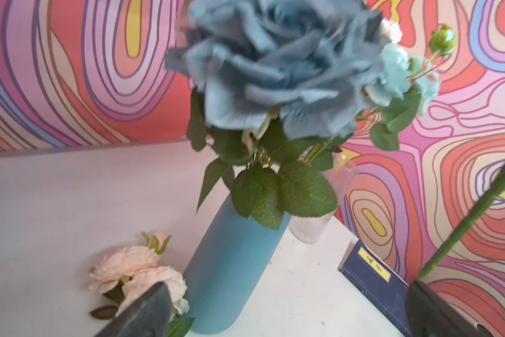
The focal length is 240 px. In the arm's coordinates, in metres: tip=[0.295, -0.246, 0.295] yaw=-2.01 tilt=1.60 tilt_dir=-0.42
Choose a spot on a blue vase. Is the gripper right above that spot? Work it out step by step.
Blue vase: pixel (227, 275)
Going straight down, the gripper lands: below the picture
Offset right in the picture ≈ 0.013 m
Offset up in the picture ≈ 0.153 m
Picture right, in the arm's axes = (cos(yaw), sin(yaw)) = (cos(-2.01), sin(-2.01)) = (-0.425, -0.905)
Picture up, in the arm's axes = (-sin(yaw), cos(yaw)) = (0.905, -0.425)
Move = offset right × picture right + offset up × picture up = 0.013 × (-0.425, -0.905) + 0.153 × (0.905, -0.425) = (0.133, -0.077) m
Goal = tip + move = (0.295, -0.246) + (0.133, -0.077) = (0.428, -0.323) m
Length of the move = √(0.133² + (-0.077)²) = 0.154 m
Lined up (within 0.02 m)? 0.154 ≥ 0.02, so no
